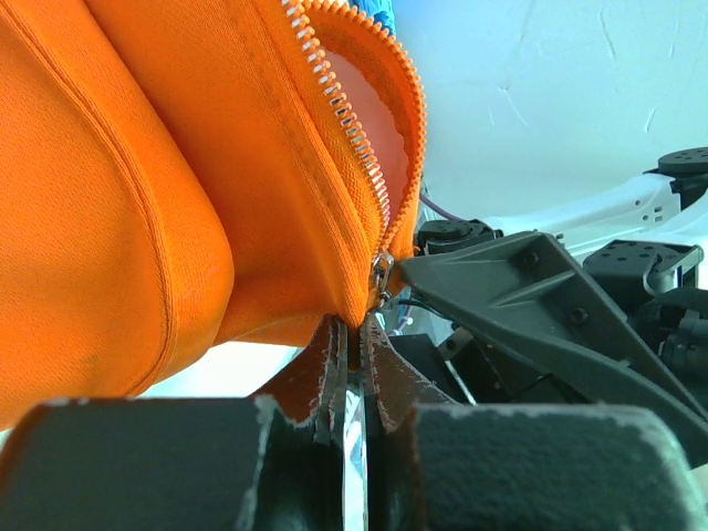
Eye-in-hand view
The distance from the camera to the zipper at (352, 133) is 10.9cm.
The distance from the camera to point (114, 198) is 10.7cm.
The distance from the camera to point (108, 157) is 10.5cm.
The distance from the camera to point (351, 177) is 11.3cm.
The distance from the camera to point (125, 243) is 11.1cm.
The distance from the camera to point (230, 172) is 12.1cm.
